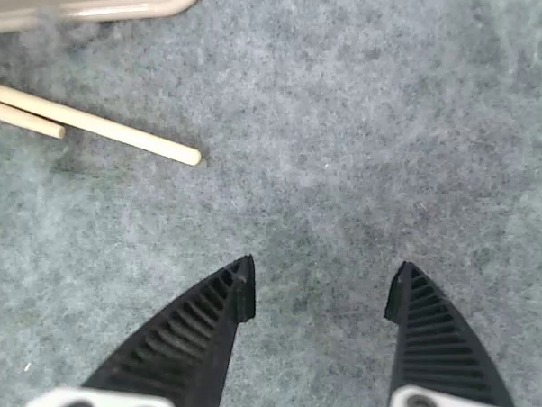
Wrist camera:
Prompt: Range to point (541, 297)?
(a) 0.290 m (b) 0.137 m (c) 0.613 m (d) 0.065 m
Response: (b)

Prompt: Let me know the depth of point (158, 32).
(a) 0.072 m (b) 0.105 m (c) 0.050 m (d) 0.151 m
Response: (d)

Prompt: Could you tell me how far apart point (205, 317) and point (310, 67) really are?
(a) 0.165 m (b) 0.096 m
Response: (b)

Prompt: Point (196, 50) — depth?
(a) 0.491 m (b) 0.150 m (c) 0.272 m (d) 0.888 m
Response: (b)

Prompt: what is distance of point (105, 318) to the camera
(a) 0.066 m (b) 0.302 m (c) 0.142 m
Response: (c)

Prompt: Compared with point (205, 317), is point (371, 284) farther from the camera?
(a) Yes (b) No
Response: (a)

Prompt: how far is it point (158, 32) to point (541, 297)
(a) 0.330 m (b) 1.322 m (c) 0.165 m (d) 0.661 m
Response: (c)

